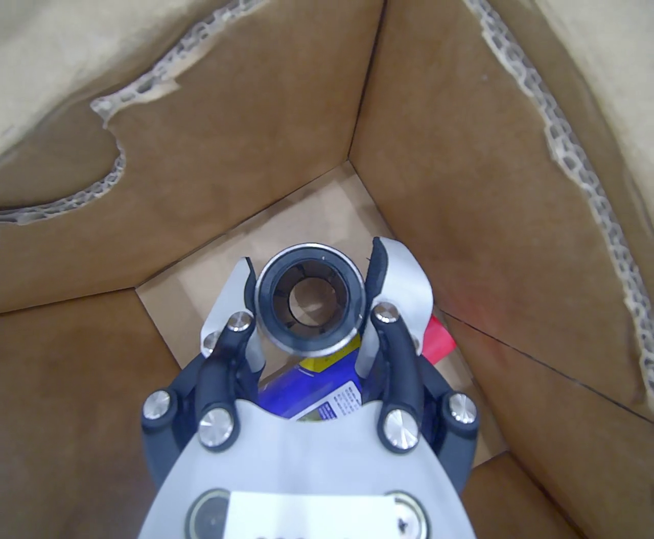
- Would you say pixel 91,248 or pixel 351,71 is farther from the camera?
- Pixel 91,248
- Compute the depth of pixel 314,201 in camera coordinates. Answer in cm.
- 20 cm
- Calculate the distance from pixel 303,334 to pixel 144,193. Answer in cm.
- 9 cm
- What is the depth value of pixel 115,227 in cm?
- 11 cm
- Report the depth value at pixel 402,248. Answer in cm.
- 11 cm
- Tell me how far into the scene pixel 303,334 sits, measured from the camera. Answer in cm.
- 11 cm
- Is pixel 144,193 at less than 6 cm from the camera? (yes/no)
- No
